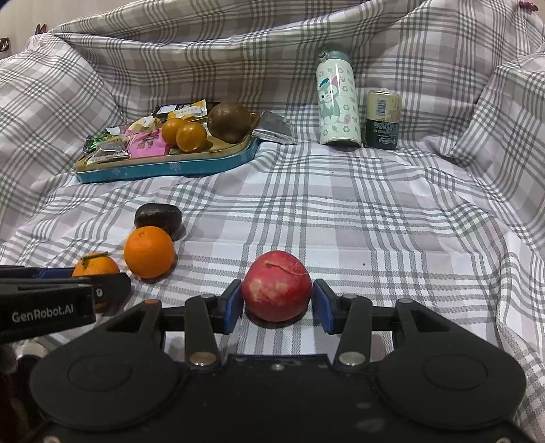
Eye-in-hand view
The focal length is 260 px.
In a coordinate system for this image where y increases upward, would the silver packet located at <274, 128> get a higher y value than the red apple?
yes
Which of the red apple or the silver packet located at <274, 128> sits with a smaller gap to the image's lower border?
the red apple
